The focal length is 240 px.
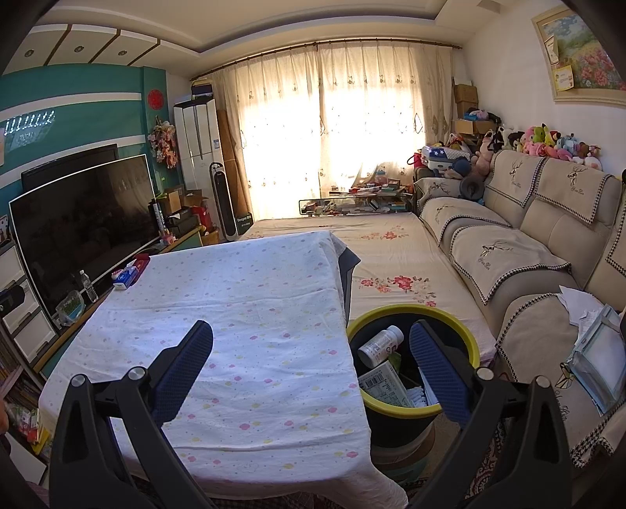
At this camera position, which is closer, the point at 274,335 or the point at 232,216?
the point at 274,335

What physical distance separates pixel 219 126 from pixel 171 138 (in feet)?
2.259

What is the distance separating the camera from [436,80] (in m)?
2.024

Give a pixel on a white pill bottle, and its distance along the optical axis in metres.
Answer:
[381,345], 0.395 metres

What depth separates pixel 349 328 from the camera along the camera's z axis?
0.404m

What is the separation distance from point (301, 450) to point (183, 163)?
298.0cm

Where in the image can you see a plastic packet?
(598, 357)

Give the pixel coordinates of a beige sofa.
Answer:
[527,255]

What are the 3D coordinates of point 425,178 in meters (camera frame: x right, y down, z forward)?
(1.081, -0.732, 2.007)

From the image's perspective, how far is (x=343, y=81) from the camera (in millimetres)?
2298

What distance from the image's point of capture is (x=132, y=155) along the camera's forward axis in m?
1.851

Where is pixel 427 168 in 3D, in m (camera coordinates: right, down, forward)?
(1.192, -0.902, 2.140)

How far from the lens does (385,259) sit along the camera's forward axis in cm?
161.5

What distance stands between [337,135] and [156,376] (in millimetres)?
3009

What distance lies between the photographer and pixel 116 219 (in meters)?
1.542

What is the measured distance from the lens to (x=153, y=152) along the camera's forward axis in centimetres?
208.6

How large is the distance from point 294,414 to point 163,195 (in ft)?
8.003

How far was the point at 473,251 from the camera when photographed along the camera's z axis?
1061 millimetres

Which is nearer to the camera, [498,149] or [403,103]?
[498,149]

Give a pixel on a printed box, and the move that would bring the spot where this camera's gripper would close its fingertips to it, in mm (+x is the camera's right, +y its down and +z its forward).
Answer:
[386, 386], offset (125, 182, 220)

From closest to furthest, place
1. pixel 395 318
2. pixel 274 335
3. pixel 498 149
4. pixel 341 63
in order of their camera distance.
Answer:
pixel 274 335
pixel 395 318
pixel 498 149
pixel 341 63
